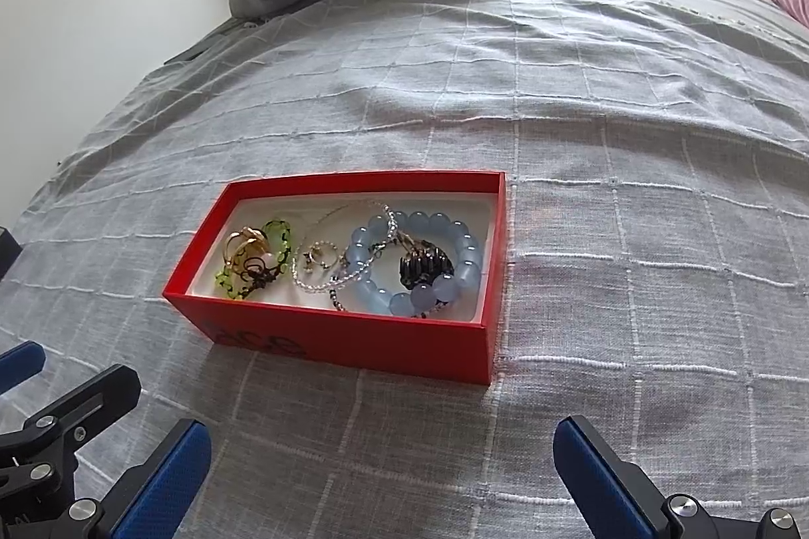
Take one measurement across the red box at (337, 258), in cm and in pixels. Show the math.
Real span ≈ 10.7 cm
Endpoints: (324, 361), (348, 172)
Span in pixels = √((348 − 324)² + (361 − 172)²) = 191 px
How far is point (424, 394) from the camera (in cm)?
20.0
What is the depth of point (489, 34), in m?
0.435
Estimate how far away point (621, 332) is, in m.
0.192
